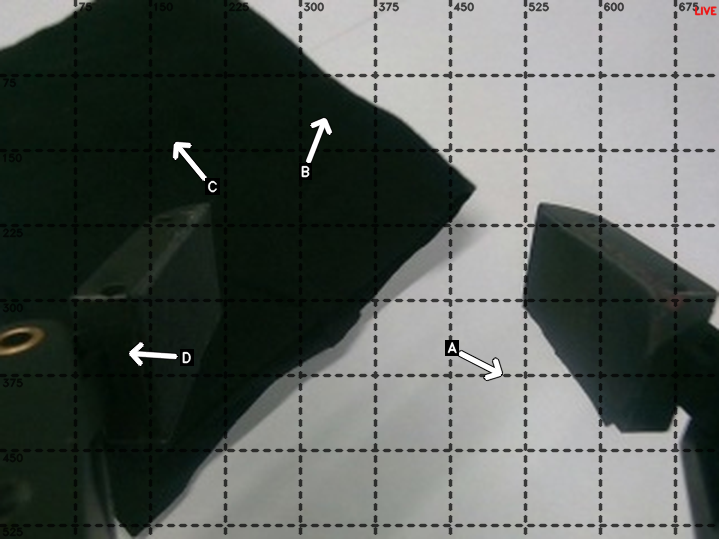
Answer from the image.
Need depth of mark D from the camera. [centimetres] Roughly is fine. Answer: Looks like 7 cm.
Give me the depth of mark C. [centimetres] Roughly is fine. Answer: Somewhere near 19 cm.
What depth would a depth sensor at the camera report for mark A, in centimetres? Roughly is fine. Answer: That's 18 cm.
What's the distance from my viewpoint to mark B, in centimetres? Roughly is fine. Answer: 20 cm or so.
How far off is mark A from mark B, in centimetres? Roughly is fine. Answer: ~12 cm
